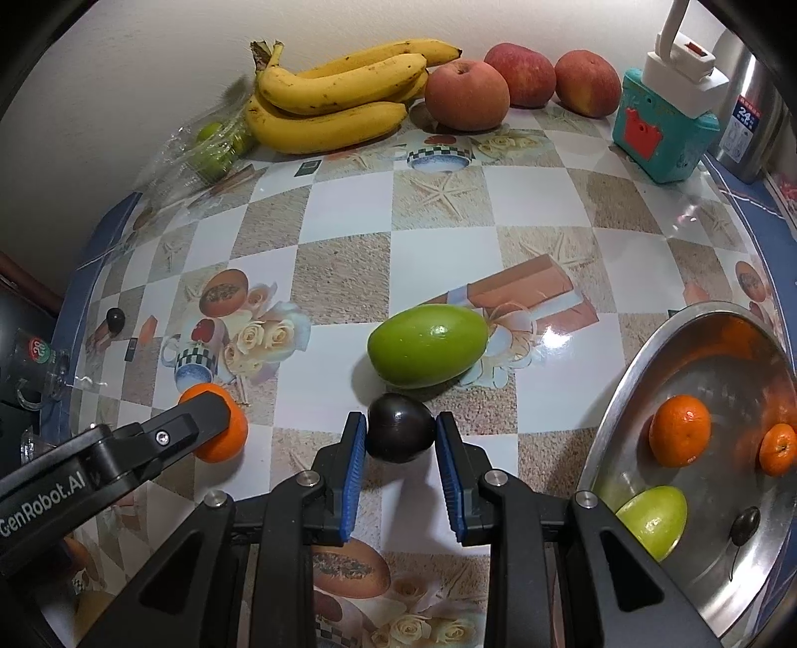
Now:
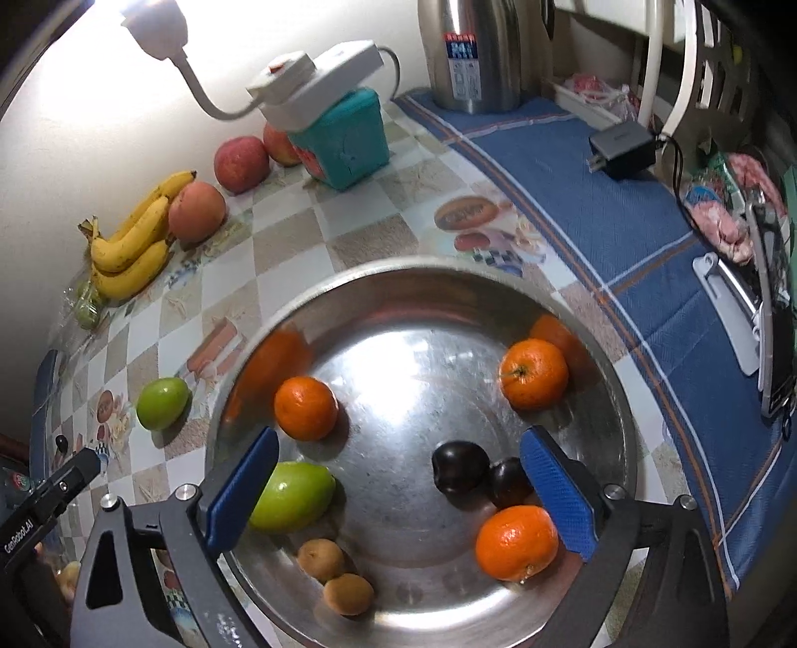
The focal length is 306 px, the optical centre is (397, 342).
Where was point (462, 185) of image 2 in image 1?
[745, 250]
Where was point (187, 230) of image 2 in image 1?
[463, 108]
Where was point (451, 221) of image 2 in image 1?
[744, 283]
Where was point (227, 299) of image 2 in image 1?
[546, 231]
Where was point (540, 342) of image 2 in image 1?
[792, 430]
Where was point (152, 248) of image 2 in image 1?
[381, 105]
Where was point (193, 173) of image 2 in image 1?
[459, 51]
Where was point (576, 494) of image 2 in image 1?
on the gripper
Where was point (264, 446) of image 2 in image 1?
on the gripper
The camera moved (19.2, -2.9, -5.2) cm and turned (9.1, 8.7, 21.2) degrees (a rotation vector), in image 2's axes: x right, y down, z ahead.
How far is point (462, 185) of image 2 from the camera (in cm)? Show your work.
Same point in image 1: (745, 250)
Lens distortion: too large to triangulate
Depth ~ 23.9 cm
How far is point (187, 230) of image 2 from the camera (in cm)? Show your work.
Same point in image 1: (463, 108)
Lens distortion: too large to triangulate
Depth ~ 26.4 cm
